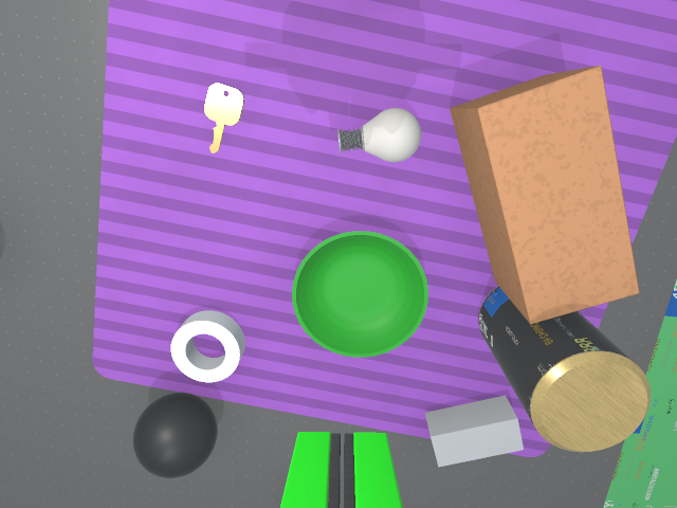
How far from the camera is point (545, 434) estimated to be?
26.6 centimetres

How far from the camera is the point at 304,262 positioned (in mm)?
343

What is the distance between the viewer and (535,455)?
41.5cm

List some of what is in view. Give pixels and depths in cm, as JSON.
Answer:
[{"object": "bulb", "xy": [385, 135], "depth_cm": 30.3}, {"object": "can", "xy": [566, 376], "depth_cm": 25.3}, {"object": "ball", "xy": [175, 435], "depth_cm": 35.0}, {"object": "box", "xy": [549, 193], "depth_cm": 26.8}, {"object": "block", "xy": [474, 431], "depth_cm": 37.3}, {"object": "key", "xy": [222, 110], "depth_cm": 33.1}]

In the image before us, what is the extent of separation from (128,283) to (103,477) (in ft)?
0.662

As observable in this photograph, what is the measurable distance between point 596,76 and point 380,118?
125 mm

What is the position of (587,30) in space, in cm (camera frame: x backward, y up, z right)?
(-31.2, 15.0, 16.7)

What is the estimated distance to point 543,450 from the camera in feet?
1.356

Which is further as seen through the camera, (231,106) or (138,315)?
(138,315)

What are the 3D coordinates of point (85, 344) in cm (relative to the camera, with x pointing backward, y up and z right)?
(-39.4, -7.6, -21.4)

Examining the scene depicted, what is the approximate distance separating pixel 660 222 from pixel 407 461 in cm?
28.6

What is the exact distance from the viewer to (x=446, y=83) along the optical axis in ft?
1.065

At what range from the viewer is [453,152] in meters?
0.339

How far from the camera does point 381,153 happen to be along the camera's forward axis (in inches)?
12.31

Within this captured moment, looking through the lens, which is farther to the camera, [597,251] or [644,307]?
[644,307]

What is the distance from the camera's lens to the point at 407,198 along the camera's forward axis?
35.0 cm

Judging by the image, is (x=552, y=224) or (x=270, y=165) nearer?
(x=552, y=224)

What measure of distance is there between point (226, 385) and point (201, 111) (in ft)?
0.742
